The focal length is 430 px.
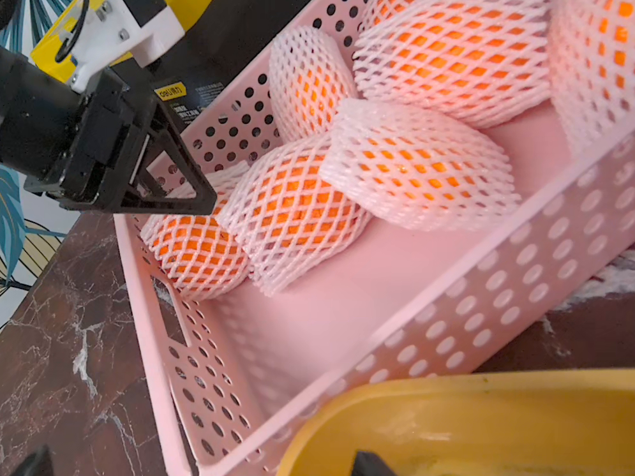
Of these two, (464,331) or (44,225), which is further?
(44,225)

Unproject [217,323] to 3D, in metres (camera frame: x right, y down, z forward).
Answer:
(-0.077, 0.061, 0.322)

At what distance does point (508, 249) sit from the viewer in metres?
0.189

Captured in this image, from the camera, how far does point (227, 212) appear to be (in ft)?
0.980

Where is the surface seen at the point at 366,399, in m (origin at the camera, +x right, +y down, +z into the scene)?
(0.016, 0.057, 0.175)

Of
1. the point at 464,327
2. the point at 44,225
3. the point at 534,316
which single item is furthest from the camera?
the point at 44,225

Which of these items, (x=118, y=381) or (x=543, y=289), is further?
(x=118, y=381)

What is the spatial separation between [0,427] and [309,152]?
42.0 centimetres

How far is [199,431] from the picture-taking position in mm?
199

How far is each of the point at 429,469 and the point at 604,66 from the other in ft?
0.596

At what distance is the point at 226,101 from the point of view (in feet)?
1.157

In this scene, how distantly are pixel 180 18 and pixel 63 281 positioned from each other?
0.348 m

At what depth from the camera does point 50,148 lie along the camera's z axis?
200 mm

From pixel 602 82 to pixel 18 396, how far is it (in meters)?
0.522

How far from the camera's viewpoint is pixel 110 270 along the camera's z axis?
449 millimetres

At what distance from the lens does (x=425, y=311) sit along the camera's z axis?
0.591 ft

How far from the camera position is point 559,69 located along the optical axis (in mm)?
251

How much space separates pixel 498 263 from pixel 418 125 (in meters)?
0.100

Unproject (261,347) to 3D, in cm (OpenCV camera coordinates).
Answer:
(-4.1, 7.0, 29.6)

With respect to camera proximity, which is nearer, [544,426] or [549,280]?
[544,426]

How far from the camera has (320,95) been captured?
0.324m

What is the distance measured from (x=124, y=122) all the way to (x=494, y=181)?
0.197 meters

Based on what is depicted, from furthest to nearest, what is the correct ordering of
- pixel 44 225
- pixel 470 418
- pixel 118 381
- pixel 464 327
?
pixel 44 225 > pixel 118 381 > pixel 464 327 > pixel 470 418
